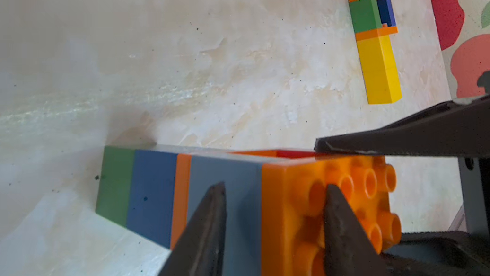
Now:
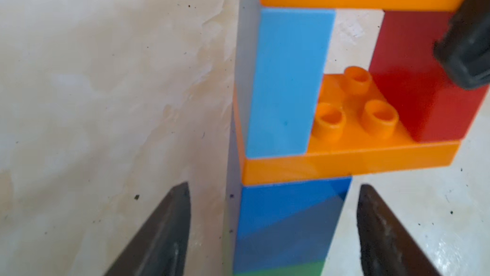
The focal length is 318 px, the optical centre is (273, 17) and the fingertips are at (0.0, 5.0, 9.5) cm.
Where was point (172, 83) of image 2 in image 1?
[157, 94]
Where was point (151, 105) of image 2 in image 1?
[134, 106]
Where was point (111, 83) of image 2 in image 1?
[112, 69]
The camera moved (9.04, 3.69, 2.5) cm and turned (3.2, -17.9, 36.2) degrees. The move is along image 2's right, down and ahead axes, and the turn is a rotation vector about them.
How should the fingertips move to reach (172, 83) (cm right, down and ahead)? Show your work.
Match in image 1: (157, 94)
Lens distortion: small
Without the rotation = (157, 94) rotated by (-3.2, 17.9, -36.2) degrees = (325, 132)
Disparity in x = 325 - 172 = 153 px
Pixels from centre = 325 - 273 = 52 px
Depth = (focal length * move right - pixels from centre * move ahead) / disparity = (318 * 9.04 - 52 * 2.5) / 153 = (2874.72 - 130) / 153 = 2744.72 / 153 = 17.9 cm
Right of the camera ≈ -5.7 cm
Down from the camera ≈ 3.5 cm
From the fingertips = (right, down, depth) - fingertips = (-5.7, 3.5, 17.9) - (0.0, 5.0, 9.5) = (-5.7, -1.5, 8.4) cm
Is that point where the fingertips would close? no
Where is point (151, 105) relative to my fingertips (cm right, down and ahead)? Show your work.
Match in image 1: (134, 106)
Lens distortion: small
Without the rotation = (134, 106) rotated by (-3.2, 17.9, -36.2) degrees = (314, 153)
Disparity in x = 314 - 151 = 163 px
Pixels from centre = 314 - 273 = 41 px
Depth = (focal length * move right - pixels from centre * move ahead) / disparity = (318 * 9.04 - 41 * 2.5) / 163 = (2874.72 - 102.5) / 163 = 2772.22 / 163 = 17.0 cm
Right of the camera ≈ -6.5 cm
Down from the camera ≈ 4.4 cm
From the fingertips = (right, down, depth) - fingertips = (-6.5, 4.4, 17.0) - (0.0, 5.0, 9.5) = (-6.5, -0.6, 7.5) cm
Is that point where the fingertips would close? no
